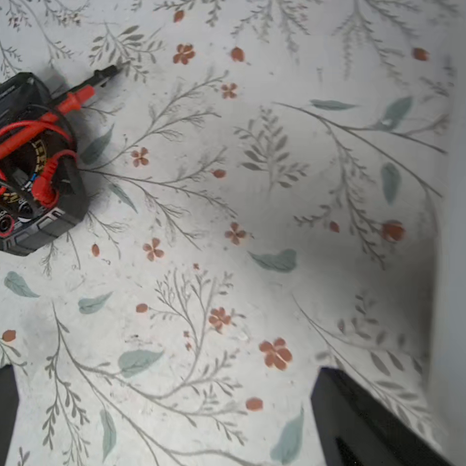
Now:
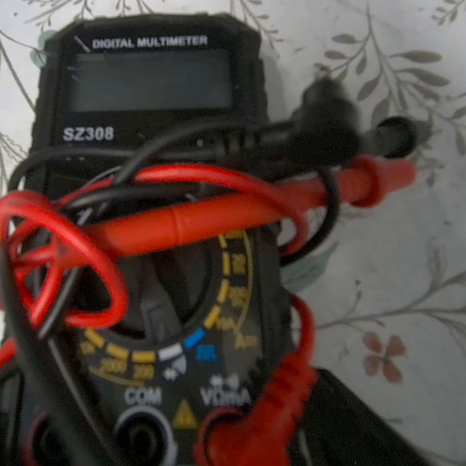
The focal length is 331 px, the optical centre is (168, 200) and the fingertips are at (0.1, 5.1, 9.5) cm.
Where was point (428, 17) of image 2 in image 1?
[130, 11]
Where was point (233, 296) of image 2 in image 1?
[41, 159]
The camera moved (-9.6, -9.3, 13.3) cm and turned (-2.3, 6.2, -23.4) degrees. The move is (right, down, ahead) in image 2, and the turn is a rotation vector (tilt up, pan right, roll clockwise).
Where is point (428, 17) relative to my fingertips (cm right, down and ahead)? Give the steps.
In image 1: (130, 11)
Lens distortion: small
Without the rotation = (130, 11) rotated by (2.3, -6.2, 23.4) degrees = (177, -15)
Shift in x = 177 - 428 = -251 px
Pixels from centre = 177 - 168 = 9 px
Depth = (focal length * move right - pixels from centre * move ahead) / shift = (331 * (-9.6) - 9 * 13.3) / (-251) = (-3177.6 - 119.7) / (-251) = -3297.3 / (-251) = 13.1 cm
Right of the camera ≈ 10.4 cm
Down from the camera ≈ -6.7 cm
Offset = (right, down, depth) - fingertips = (10.4, -6.7, 13.1) - (0.1, 5.1, 9.5) = (10.3, -11.8, 3.6) cm
Would the fingertips close on that exact spot? no
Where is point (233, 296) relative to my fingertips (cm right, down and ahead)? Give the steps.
In image 1: (41, 159)
Lens distortion: small, but non-square pixels can throw off triangulation
Depth ≈ 7.6 cm
Right of the camera = (x - centre x) * depth / focal length = (233 - 168) * 7.6 / 331 = 1.5 cm
Down from the camera = (y - centre y) * depth / focal length = (296 - 200) * 7.6 / 331 = 2.2 cm
Offset = (right, down, depth) - fingertips = (1.5, 2.2, 7.6) - (0.1, 5.1, 9.5) = (1.4, -2.9, -1.9) cm
Would the fingertips close on that exact spot? no
